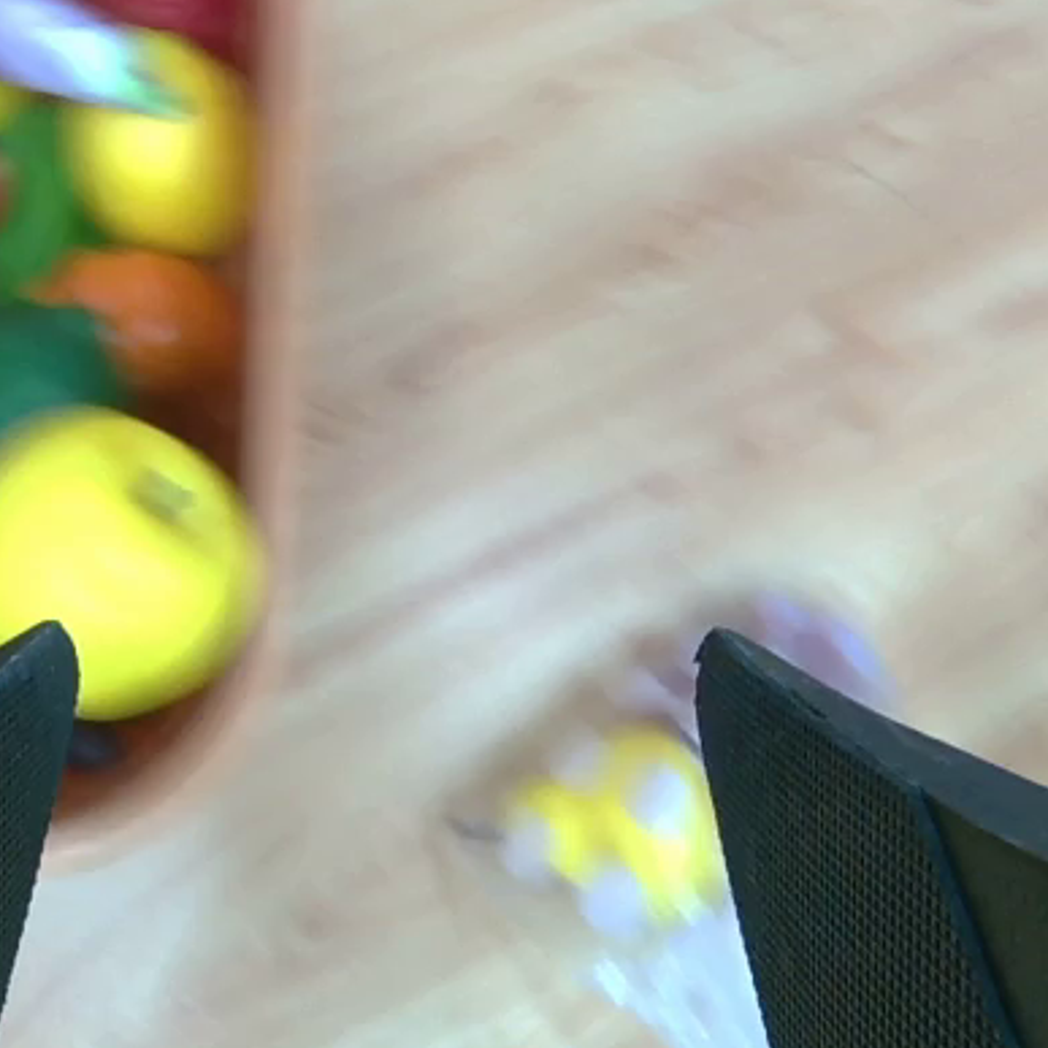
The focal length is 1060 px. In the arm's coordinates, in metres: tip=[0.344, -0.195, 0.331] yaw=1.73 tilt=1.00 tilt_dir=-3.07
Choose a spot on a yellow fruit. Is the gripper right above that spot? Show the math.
Yellow fruit: pixel (163, 180)
Where the gripper would land: (285, 656)
Gap right in the picture ≈ -0.052 m
Gap up in the picture ≈ 0.168 m
Picture right, in the arm's axes = (cos(yaw), sin(yaw)) = (cos(1.73), sin(1.73)) = (-0.159, 0.987)
Picture up, in the arm's axes = (-sin(yaw), cos(yaw)) = (-0.987, -0.159)
Move = gap right · picture right + gap up · picture up = -0.052 · (-0.159, 0.987) + 0.168 · (-0.987, -0.159) = (-0.158, -0.078) m
New position = tip + move = (0.344, -0.195) + (-0.158, -0.078) = (0.186, -0.273) m
Distance to move = √((-0.158)² + (-0.078)²) = 0.176 m
Lined up (within 0.02 m)? 0.176 ≥ 0.02, so no
